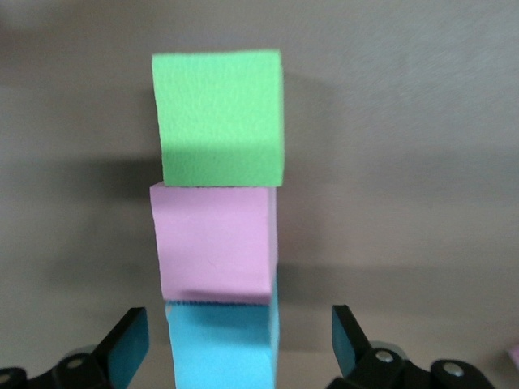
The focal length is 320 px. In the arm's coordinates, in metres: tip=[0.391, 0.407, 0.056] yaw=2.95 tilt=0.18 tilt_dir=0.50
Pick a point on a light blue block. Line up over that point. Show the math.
Light blue block: at (223, 348)
Where the gripper would land: (240, 309)
Offset right in the picture: about -0.006 m
Offset up in the picture: about -0.012 m
Picture right, in the arm's axes = (cos(yaw), sin(yaw)) = (cos(2.95), sin(2.95)) = (-0.982, 0.190)
Picture up, in the arm's axes = (-sin(yaw), cos(yaw)) = (-0.190, -0.982)
Move = offset right * picture right + offset up * picture up = -0.006 * (-0.982, 0.190) + (-0.012) * (-0.190, -0.982) = (0.008, 0.011) m
Goal = tip + move = (0.391, 0.407) + (0.008, 0.011) = (0.399, 0.418) m
Distance to move = sqrt(0.008^2 + 0.011^2) = 0.014 m
Already lined up (within 0.02 m)? 0.014 < 0.02, so yes
